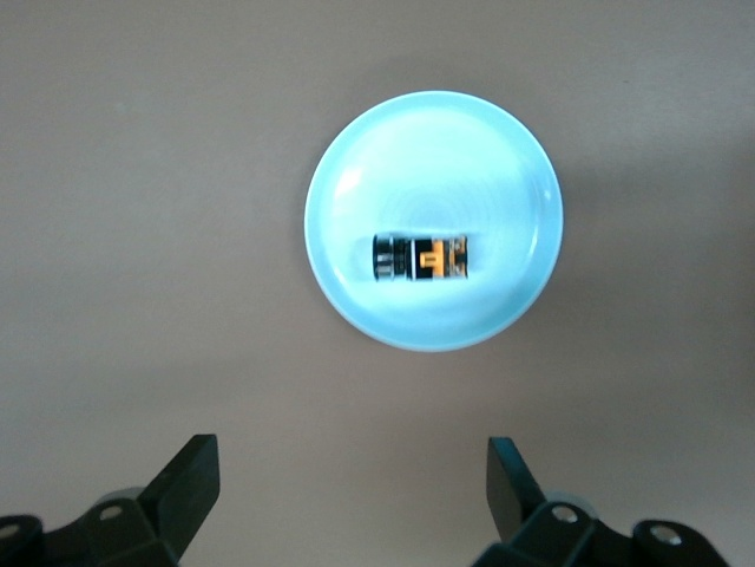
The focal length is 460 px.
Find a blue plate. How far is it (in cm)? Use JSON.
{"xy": [437, 162], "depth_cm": 33.2}
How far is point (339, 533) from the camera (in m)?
0.41
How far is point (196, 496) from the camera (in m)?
0.13
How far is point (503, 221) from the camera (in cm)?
34.0
